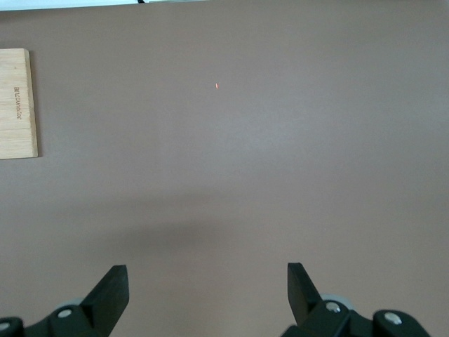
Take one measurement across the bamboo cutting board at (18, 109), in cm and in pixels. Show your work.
Real size: about 23.7 cm
Edges: (18, 48), (18, 157)
Size in the image = 157 - 48 = 109 px
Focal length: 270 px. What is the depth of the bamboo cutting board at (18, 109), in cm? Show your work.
Distance = focal length * real size / size in the image = 270 * 23.7 / 109 = 58.7 cm
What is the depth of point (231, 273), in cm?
63.4
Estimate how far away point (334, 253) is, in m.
0.635
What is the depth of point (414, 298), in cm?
64.3
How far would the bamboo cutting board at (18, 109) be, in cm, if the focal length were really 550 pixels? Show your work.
Distance = focal length * real size / size in the image = 550 * 23.7 / 109 = 119.6 cm
